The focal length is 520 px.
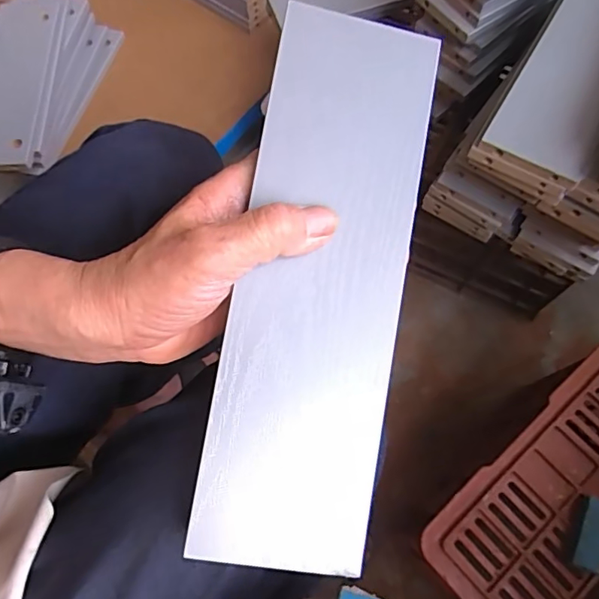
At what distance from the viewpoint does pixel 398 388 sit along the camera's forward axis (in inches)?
29.42

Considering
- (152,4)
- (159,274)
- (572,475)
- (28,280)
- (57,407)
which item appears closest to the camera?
(159,274)

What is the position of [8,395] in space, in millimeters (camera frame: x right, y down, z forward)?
(-155, 51, 274)

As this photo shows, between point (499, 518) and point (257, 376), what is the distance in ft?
1.180

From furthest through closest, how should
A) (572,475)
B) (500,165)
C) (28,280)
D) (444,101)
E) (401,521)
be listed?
(401,521)
(444,101)
(572,475)
(500,165)
(28,280)

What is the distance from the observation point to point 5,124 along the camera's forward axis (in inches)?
27.31

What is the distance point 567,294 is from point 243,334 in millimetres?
701

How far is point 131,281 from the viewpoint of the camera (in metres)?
0.231

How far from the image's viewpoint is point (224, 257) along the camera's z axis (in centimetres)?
22.2

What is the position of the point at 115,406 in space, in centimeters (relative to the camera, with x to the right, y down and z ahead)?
(-13.8, 8.1, 38.6)

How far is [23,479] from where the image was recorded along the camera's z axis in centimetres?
36.2

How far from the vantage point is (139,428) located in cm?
29.7

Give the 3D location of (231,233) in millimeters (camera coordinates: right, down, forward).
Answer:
(-30, -29, 223)

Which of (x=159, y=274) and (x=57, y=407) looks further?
(x=57, y=407)

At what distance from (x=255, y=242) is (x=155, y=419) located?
13.1 cm

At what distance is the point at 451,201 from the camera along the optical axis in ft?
1.785

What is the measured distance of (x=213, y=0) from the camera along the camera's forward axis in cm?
80.5

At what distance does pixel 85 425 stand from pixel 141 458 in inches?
4.93

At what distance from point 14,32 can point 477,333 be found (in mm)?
783

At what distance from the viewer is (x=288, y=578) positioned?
260 mm

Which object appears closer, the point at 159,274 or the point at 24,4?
the point at 159,274

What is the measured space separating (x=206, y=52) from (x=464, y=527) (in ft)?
2.675

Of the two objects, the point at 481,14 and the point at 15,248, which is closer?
the point at 15,248
